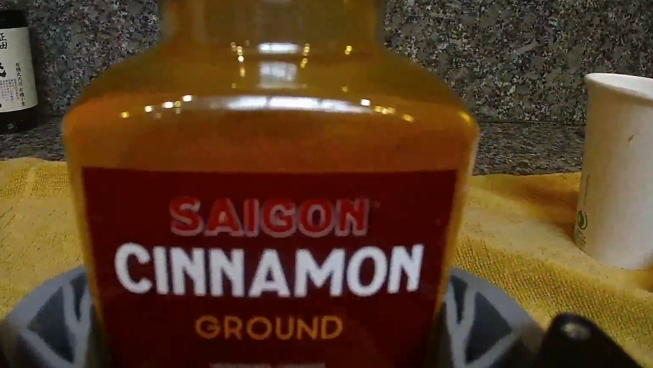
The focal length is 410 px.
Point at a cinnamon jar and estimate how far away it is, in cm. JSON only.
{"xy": [266, 171], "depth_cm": 6.7}
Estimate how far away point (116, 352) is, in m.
0.079
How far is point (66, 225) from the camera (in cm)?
26.7
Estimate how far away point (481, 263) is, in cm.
21.5
